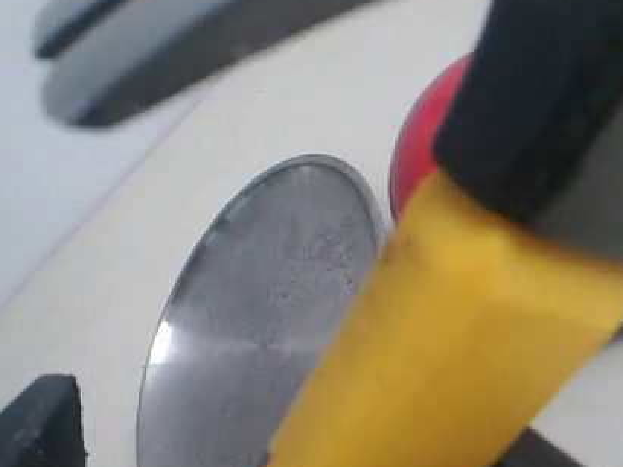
Looking at this photo, what's the depth of the point at (270, 308)? (in mm)
Answer:
391
How far away does the point at (419, 76) sit from the point where this was shot? (in mm)
Answer:
376
Depth estimate for the plate near (242, 355), please. (in mm)
Answer:
393
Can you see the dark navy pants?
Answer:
no
